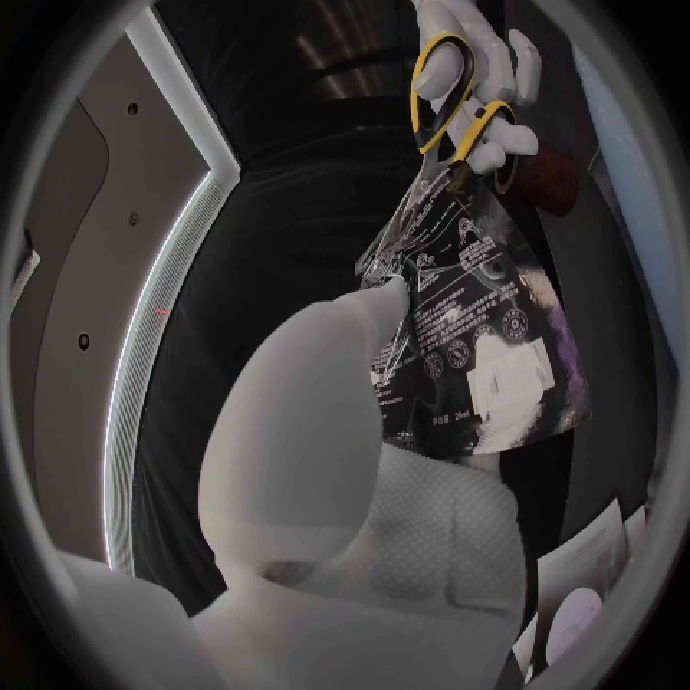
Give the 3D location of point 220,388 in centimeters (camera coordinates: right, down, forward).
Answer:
(-51.1, 14.2, 68.3)

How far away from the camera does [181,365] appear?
79.4cm

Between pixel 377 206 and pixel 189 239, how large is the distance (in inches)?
47.11

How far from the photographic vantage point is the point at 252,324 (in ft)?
2.370

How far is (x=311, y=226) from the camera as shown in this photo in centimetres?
77.0

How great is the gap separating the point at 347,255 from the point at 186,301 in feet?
3.323

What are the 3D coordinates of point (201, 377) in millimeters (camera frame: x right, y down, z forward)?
(-654, 117, 730)

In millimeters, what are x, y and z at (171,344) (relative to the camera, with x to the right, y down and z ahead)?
(-1033, -2, 874)

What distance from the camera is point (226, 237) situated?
3.192ft

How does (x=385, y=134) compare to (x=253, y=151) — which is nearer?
(x=385, y=134)

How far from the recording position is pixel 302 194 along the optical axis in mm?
856

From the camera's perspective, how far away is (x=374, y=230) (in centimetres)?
67.0

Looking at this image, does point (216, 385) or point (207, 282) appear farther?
point (207, 282)

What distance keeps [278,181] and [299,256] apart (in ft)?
1.962

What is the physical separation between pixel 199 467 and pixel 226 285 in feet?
2.250

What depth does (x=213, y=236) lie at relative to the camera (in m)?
1.036

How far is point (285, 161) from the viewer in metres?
1.035

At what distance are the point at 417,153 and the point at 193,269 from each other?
1408 mm

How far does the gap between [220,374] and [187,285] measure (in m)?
0.696

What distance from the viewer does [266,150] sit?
1058 mm
